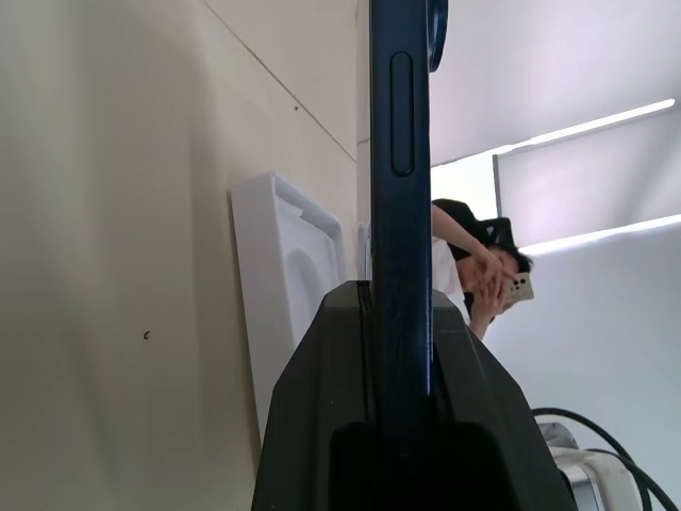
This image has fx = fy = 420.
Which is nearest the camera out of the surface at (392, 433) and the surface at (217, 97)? surface at (392, 433)
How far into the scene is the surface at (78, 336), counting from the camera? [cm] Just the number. 10.9
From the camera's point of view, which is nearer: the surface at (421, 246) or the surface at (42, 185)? surface at (421, 246)
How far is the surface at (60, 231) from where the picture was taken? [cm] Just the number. 11.2
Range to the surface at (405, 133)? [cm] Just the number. 6.4
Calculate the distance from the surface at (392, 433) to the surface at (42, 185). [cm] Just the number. 11.0
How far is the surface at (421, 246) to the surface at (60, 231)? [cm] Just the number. 10.1
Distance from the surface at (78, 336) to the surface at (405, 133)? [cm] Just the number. 10.0
